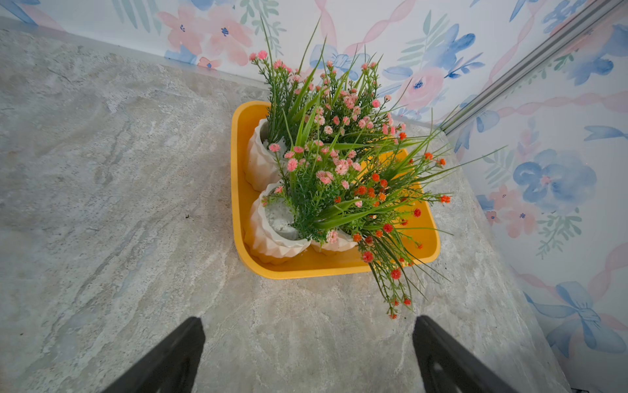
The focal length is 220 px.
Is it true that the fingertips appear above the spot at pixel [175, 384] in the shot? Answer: Yes.
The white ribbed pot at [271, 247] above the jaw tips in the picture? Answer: Yes.
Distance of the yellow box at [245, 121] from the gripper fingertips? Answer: 29.0 centimetres.
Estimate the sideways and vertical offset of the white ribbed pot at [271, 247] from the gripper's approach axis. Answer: Left: 4.4 centimetres, down: 7.6 centimetres.
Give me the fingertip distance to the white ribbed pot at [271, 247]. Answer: 16.9 centimetres.
